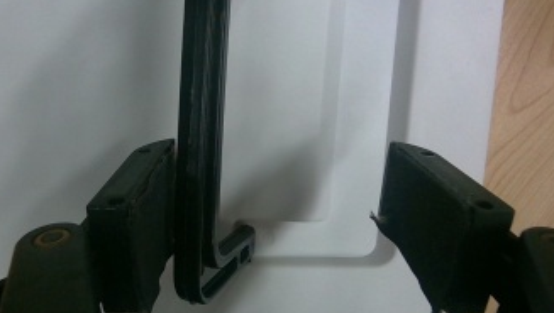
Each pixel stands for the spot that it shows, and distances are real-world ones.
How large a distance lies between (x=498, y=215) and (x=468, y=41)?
0.332 feet

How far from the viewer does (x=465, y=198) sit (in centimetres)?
7.6

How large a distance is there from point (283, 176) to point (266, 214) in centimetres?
1.6

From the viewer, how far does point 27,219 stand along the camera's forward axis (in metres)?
0.11

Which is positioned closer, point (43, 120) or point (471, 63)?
point (43, 120)

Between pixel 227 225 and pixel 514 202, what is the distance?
0.432 feet

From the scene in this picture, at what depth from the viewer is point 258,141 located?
139 mm

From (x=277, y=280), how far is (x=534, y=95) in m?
0.14

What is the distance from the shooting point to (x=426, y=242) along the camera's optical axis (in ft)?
0.28

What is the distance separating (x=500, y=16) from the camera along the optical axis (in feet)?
0.49

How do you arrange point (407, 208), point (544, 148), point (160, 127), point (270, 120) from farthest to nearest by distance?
point (544, 148)
point (270, 120)
point (160, 127)
point (407, 208)

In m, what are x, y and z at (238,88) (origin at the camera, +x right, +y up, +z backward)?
(-0.015, 0.025, -0.136)

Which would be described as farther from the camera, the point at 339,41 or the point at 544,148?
the point at 544,148

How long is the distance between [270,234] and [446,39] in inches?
4.02

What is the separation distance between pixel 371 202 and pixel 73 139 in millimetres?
109

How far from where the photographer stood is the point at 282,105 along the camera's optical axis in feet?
0.46

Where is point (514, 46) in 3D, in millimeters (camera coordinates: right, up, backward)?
(103, 48, -169)

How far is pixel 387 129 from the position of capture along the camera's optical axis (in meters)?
0.14

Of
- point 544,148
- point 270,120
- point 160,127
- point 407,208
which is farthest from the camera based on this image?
point 544,148

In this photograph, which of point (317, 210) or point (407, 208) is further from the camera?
point (317, 210)

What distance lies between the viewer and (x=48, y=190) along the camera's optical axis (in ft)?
0.37

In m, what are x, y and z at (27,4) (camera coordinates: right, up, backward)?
(-0.086, 0.053, -0.120)

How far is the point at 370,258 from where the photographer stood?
0.15m
